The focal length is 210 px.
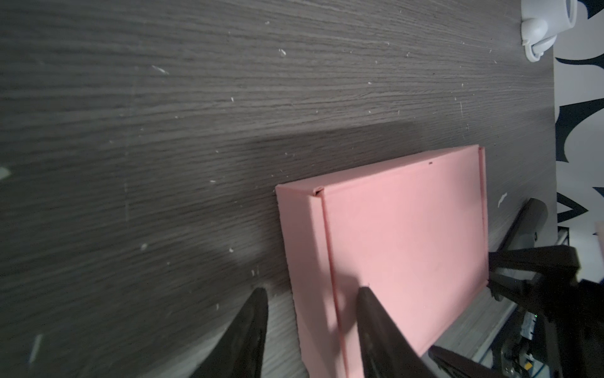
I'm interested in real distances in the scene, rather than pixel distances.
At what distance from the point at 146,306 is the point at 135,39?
10.4 cm

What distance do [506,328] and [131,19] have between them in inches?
18.44

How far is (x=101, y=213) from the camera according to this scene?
82mm

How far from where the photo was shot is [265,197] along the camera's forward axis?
11.6cm

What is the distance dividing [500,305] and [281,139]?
37.1 cm

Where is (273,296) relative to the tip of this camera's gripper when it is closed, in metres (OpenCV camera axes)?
(-0.020, 0.011, 0.026)

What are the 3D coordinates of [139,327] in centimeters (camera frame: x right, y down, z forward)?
(-7.2, 5.8, 8.9)

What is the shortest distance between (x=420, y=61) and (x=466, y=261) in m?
0.16

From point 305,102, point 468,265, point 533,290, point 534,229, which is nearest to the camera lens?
point 305,102

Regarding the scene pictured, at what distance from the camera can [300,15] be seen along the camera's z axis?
12.5 centimetres

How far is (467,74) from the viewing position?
9.14 inches

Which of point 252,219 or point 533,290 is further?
point 533,290

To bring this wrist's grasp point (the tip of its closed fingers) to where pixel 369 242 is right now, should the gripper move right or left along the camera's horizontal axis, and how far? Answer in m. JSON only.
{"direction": "right", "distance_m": 0.029}

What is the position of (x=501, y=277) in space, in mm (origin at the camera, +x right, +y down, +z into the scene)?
(174, 83, 192)

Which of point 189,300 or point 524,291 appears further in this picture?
point 524,291

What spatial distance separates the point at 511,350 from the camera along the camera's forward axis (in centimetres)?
28.4

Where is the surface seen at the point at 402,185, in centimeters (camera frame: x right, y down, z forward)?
(4.8, 0.2, 11.1)

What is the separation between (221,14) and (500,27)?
0.36 meters

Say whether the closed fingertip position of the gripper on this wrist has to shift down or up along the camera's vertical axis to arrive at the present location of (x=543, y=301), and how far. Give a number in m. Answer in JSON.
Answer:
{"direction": "down", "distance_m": 0.045}

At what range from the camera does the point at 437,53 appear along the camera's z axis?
200 millimetres

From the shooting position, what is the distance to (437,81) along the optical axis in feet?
0.66

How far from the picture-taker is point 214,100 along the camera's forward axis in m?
0.10

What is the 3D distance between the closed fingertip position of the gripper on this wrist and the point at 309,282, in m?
0.008

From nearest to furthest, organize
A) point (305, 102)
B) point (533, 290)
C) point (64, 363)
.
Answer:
point (64, 363) → point (305, 102) → point (533, 290)

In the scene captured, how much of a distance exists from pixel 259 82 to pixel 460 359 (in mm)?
208

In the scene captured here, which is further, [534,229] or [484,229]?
[534,229]

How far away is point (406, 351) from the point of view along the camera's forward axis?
0.06 metres
